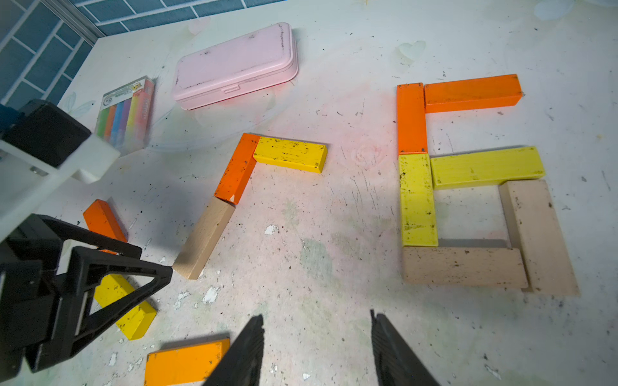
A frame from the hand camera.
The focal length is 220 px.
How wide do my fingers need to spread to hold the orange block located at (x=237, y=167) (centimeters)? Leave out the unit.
3.2
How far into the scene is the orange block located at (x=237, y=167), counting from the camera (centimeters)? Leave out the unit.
27.7
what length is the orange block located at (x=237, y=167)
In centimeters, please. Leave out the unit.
8.9
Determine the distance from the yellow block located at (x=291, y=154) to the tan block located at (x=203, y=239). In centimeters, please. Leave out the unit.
13.9
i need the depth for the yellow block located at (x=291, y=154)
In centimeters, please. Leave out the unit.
26.4
